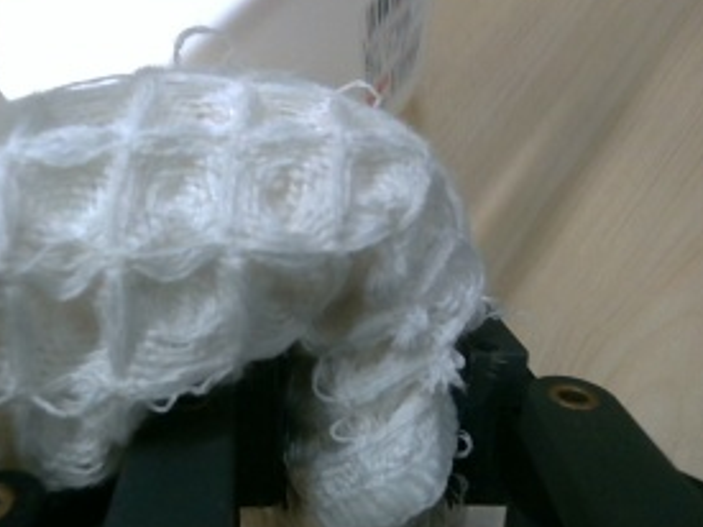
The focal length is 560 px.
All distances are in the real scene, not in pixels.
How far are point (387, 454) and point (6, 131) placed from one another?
60 mm

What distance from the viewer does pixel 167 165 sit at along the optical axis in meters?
0.06

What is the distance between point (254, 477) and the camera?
0.08 m

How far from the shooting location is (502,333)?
84 mm

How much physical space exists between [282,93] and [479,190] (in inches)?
4.46

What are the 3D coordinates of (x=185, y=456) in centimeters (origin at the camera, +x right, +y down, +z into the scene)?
(-1.9, 2.2, 6.0)

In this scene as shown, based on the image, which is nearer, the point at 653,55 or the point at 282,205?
the point at 282,205

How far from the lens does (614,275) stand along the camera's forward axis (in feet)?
0.51

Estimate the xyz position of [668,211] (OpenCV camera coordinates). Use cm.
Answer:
(8.9, -1.5, 16.4)

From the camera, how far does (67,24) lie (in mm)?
224

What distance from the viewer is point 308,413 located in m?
0.07

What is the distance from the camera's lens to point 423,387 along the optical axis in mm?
73

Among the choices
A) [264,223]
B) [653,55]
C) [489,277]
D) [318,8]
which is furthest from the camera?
[318,8]

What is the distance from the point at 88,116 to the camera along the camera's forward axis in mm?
63

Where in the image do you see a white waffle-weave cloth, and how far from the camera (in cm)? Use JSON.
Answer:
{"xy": [144, 282], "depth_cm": 5.8}

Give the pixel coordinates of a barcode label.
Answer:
[397, 19]

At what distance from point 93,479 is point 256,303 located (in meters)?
0.03

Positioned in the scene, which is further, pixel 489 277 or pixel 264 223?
pixel 489 277
